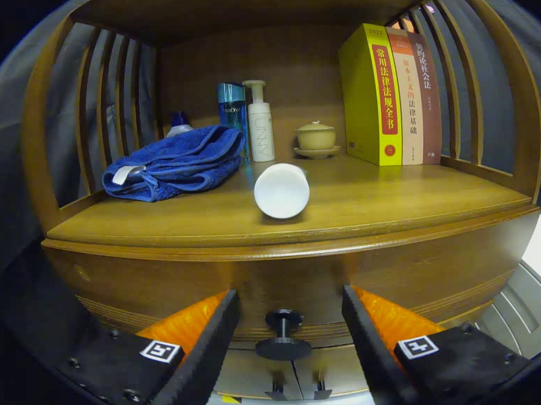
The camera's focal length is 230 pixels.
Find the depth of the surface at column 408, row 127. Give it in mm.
338 mm from the camera.
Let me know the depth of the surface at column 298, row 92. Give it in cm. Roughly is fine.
It's 48 cm away.
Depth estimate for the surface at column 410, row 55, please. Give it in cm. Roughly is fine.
28 cm.
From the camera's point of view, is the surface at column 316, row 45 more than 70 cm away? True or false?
False.
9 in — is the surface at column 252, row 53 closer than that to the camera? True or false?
False.
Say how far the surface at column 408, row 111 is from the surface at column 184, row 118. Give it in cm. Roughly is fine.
Straight line: 50 cm.
